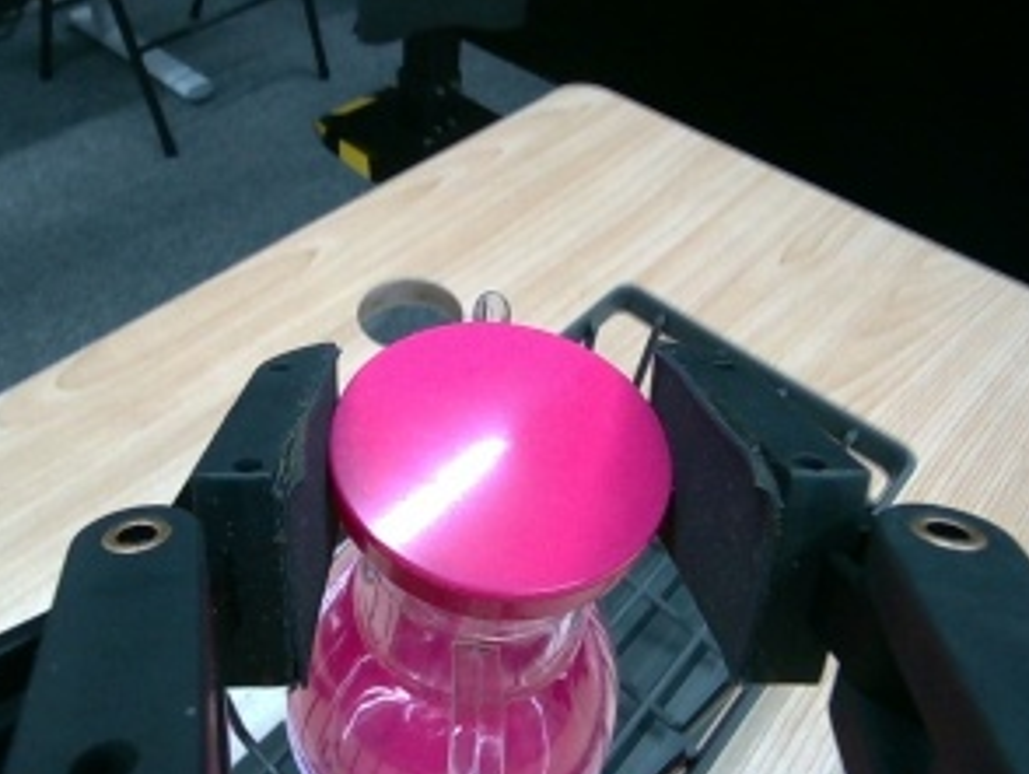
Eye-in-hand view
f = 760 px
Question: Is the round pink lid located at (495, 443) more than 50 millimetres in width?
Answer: No

